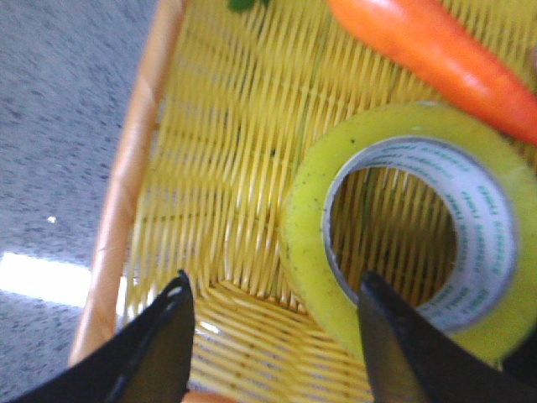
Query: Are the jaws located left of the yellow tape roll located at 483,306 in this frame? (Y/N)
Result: Y.
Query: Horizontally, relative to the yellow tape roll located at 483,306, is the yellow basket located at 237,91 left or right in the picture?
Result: Left.
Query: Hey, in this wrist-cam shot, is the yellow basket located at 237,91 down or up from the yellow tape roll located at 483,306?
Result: Up.
